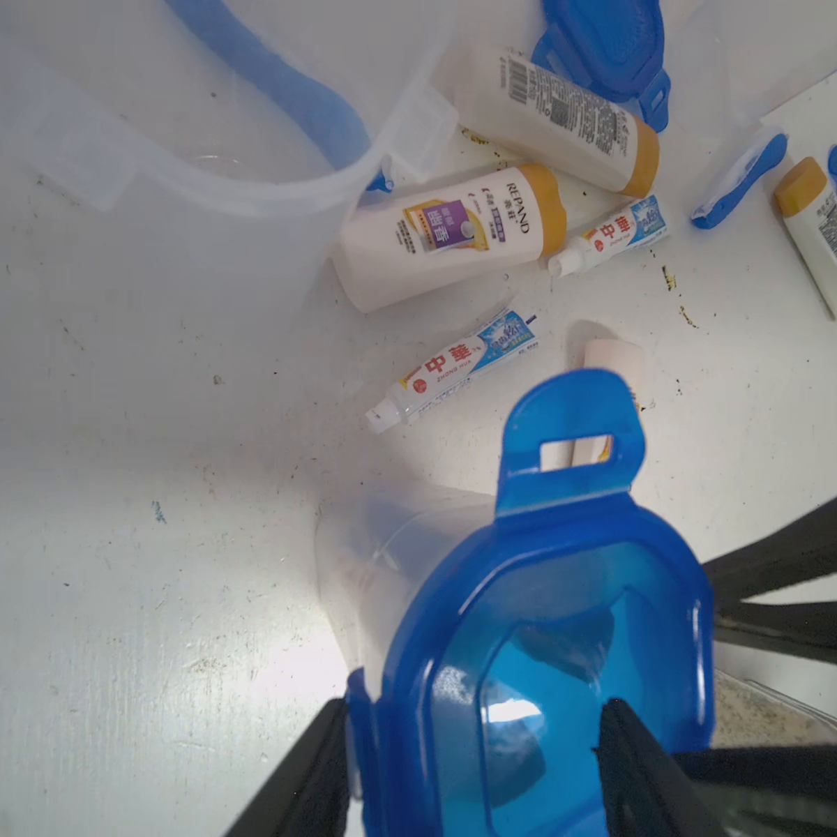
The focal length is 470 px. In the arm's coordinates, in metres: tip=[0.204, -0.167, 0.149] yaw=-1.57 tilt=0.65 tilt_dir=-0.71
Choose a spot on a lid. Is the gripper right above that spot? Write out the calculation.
Lid: pixel (559, 617)
Where the gripper would land: (455, 714)
Error right in the image ~ 0.022 m
Error up in the image ~ 0.017 m
Image right, in the arm's axes = (cos(yaw), sin(yaw)) = (cos(-1.57), sin(-1.57)) = (0.001, -1.000)
Image up, in the arm's axes = (-sin(yaw), cos(yaw)) = (1.000, 0.001)
Move = error right * image right + error up * image up = 0.022 * (0.001, -1.000) + 0.017 * (1.000, 0.001) = (0.017, -0.022) m
New position = tip + move = (0.204, -0.167) + (0.017, -0.022) = (0.221, -0.189) m
Distance to move = sqrt(0.017**2 + (-0.022)**2) = 0.028 m
Lined up (within 0.02 m)? 0.028 >= 0.02, so no
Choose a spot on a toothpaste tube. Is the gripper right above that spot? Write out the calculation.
Toothpaste tube: pixel (633, 228)
Where the gripper would land: (455, 714)
Error right in the image ~ 0.171 m
Error up in the image ~ 0.172 m
Image right, in the arm's axes = (cos(yaw), sin(yaw)) = (cos(-1.57), sin(-1.57)) = (0.001, -1.000)
Image up, in the arm's axes = (-sin(yaw), cos(yaw)) = (1.000, 0.001)
Move = error right * image right + error up * image up = 0.171 * (0.001, -1.000) + 0.172 * (1.000, 0.001) = (0.172, -0.171) m
New position = tip + move = (0.204, -0.167) + (0.172, -0.171) = (0.376, -0.338) m
Distance to move = sqrt(0.172**2 + (-0.171)**2) = 0.243 m
Lined up (within 0.02 m)? 0.243 >= 0.02, so no
